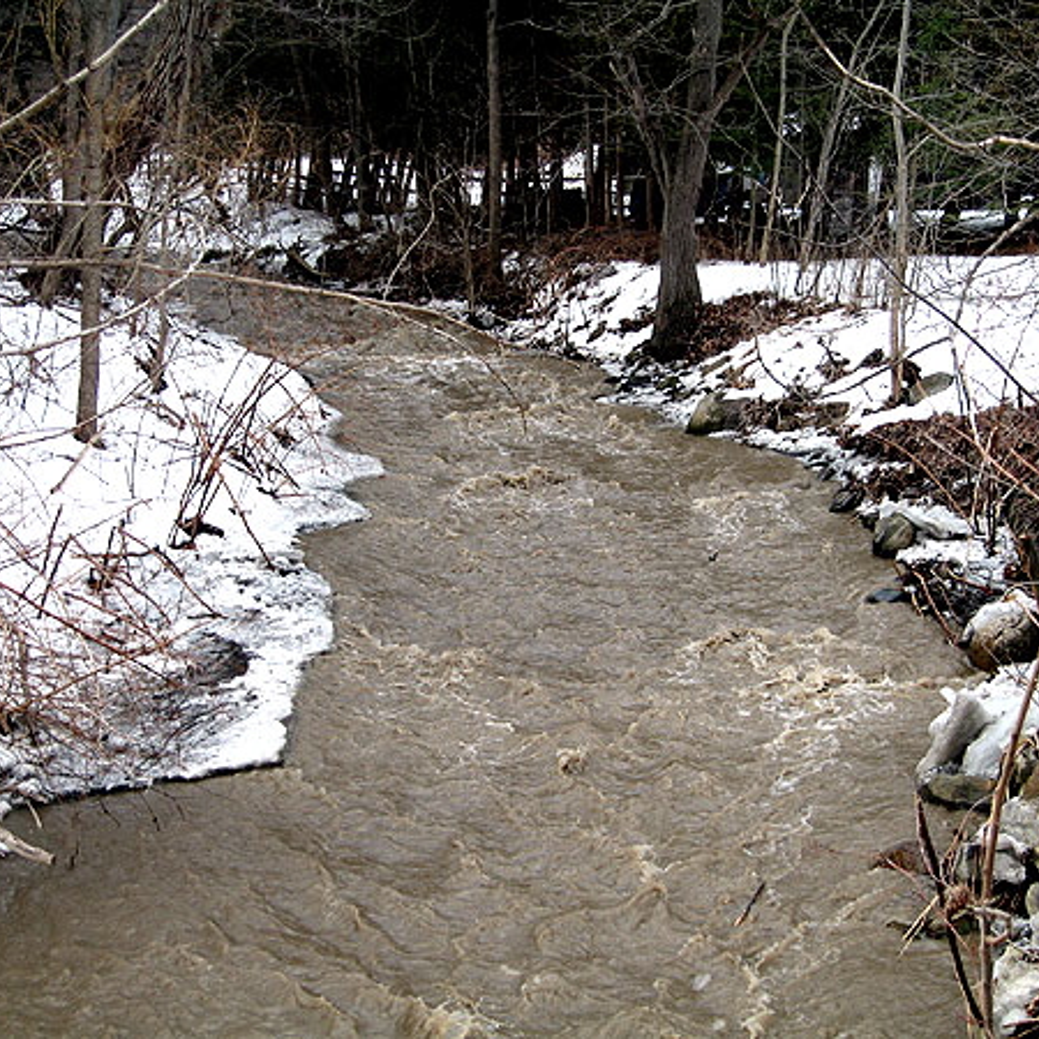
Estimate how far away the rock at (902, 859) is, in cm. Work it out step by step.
Edge pixels: (872, 861), (927, 871)
Actual size ≈ 28.1 cm
Size in the image = √((927 - 872)² + (871 - 861)²) = 56 px
Focal length ≈ 1220 px
Distance = focal length · actual size / size in the image = 1220 · 28.1 / 56 = 612.2 cm
